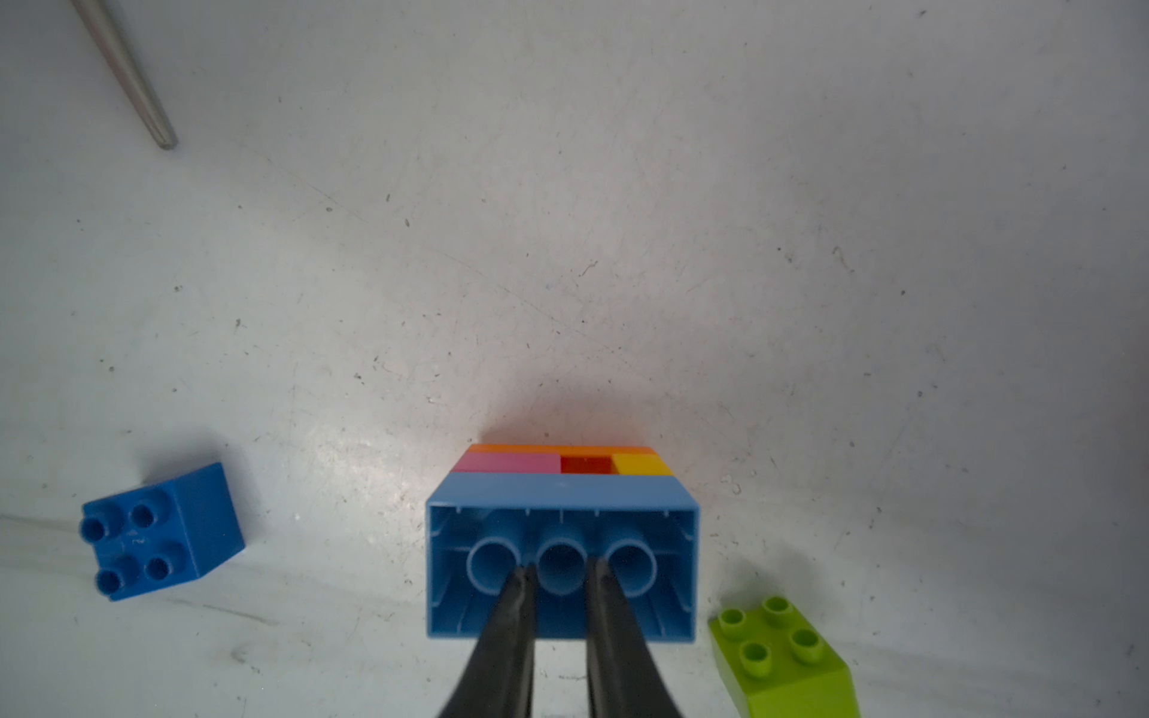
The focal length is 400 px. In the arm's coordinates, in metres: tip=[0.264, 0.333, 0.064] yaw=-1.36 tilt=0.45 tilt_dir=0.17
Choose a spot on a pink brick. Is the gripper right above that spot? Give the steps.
Pink brick: pixel (506, 462)
Going straight down, the gripper lands at: (561, 586)
Offset right in the image ≈ -0.016 m
Offset up in the image ≈ 0.020 m
Image right, in the arm's axes = (cos(yaw), sin(yaw)) = (cos(-1.36), sin(-1.36)) = (0.209, -0.978)
Image up, in the arm's axes = (-sin(yaw), cos(yaw)) = (0.978, 0.209)
Move = offset right × image right + offset up × image up = -0.016 × (0.209, -0.978) + 0.020 × (0.978, 0.209) = (0.016, 0.020) m
Target = tip + move = (0.264, 0.333) + (0.016, 0.020) = (0.280, 0.353) m
Distance to move = √(0.016² + 0.020²) = 0.026 m
Lined up (within 0.02 m)? 0.026 ≥ 0.02, so no
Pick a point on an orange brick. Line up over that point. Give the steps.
Orange brick: pixel (560, 449)
Going straight down, the gripper lands at: (561, 586)
Offset right in the image ≈ 0.000 m
Offset up in the image ≈ 0.021 m
Image right, in the arm's axes = (cos(yaw), sin(yaw)) = (cos(-1.36), sin(-1.36)) = (0.209, -0.978)
Image up, in the arm's axes = (-sin(yaw), cos(yaw)) = (0.978, 0.209)
Move = offset right × image right + offset up × image up = 0.000 × (0.209, -0.978) + 0.021 × (0.978, 0.209) = (0.021, 0.004) m
Target = tip + move = (0.264, 0.333) + (0.021, 0.004) = (0.285, 0.337) m
Distance to move = √(0.021² + 0.004²) = 0.021 m
Lined up before the move (within 0.02 m)? 0.021 ≥ 0.02, so no
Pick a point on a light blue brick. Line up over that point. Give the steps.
Light blue brick: pixel (563, 491)
Going straight down, the gripper lands at: (561, 586)
Offset right in the image ≈ 0.001 m
Offset up in the image ≈ 0.018 m
Image right, in the arm's axes = (cos(yaw), sin(yaw)) = (cos(-1.36), sin(-1.36)) = (0.209, -0.978)
Image up, in the arm's axes = (-sin(yaw), cos(yaw)) = (0.978, 0.209)
Move = offset right × image right + offset up × image up = 0.001 × (0.209, -0.978) + 0.018 × (0.978, 0.209) = (0.018, 0.003) m
Target = tip + move = (0.264, 0.333) + (0.018, 0.003) = (0.282, 0.336) m
Distance to move = √(0.018² + 0.003²) = 0.018 m
Lined up before the move (within 0.02 m)? 0.018 < 0.02, so yes
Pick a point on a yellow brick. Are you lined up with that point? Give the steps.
Yellow brick: pixel (641, 464)
Going straight down, the gripper lands at: (561, 586)
Offset right in the image ≈ 0.026 m
Offset up in the image ≈ 0.019 m
Image right, in the arm's axes = (cos(yaw), sin(yaw)) = (cos(-1.36), sin(-1.36)) = (0.209, -0.978)
Image up, in the arm's axes = (-sin(yaw), cos(yaw)) = (0.978, 0.209)
Move = offset right × image right + offset up × image up = 0.026 × (0.209, -0.978) + 0.019 × (0.978, 0.209) = (0.024, -0.021) m
Target = tip + move = (0.264, 0.333) + (0.024, -0.021) = (0.288, 0.312) m
Distance to move = √(0.024² + (-0.021)²) = 0.032 m
Lined up (within 0.02 m)? 0.032 ≥ 0.02, so no
